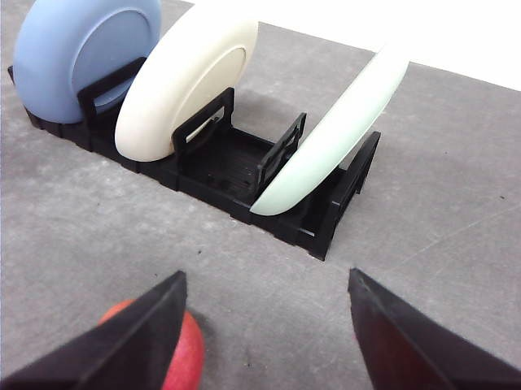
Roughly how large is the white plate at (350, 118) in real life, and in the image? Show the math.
Real span: about 15.2 cm
Edges: (271, 214), (402, 54)
Span in pixels = sqrt((402 - 271)^2 + (214 - 54)^2) = 207 px
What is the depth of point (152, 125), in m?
0.319
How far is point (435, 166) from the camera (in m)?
0.459
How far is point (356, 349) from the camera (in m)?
0.295
